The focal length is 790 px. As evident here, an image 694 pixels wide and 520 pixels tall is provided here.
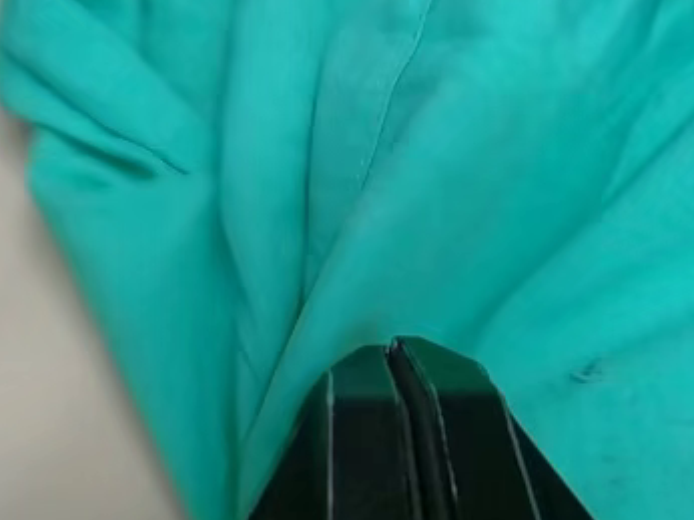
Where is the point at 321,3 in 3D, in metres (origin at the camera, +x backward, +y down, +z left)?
(-0.133, -0.043, 0.004)

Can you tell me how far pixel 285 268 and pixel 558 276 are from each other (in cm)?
3.7

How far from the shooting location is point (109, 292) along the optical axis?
10.3cm

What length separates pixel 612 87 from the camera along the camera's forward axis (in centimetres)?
12.7

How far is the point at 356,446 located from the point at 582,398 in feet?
0.14

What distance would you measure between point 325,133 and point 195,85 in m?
0.03

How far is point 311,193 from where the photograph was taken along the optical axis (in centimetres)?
11.1

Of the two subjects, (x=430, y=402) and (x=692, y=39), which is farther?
(x=692, y=39)

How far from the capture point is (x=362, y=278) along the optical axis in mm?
98

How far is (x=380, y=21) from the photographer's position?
0.416 ft

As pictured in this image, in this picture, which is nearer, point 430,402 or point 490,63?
point 430,402

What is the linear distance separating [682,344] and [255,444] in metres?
0.06

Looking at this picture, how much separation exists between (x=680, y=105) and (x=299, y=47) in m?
0.06

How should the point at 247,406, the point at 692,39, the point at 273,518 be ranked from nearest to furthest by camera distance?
the point at 273,518 → the point at 247,406 → the point at 692,39

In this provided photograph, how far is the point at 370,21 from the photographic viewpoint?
128mm

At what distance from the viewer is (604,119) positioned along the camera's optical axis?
123mm

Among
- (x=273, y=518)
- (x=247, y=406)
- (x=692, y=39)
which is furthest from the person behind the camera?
(x=692, y=39)

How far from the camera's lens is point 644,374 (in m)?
0.10

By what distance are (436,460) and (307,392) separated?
1.00 inches

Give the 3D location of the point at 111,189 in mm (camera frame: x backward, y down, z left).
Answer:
(-113, -10, 34)

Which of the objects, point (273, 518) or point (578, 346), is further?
point (578, 346)

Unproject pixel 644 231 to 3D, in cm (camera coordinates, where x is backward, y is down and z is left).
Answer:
(-11.3, -0.4, -4.3)

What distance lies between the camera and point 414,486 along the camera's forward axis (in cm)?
6.4
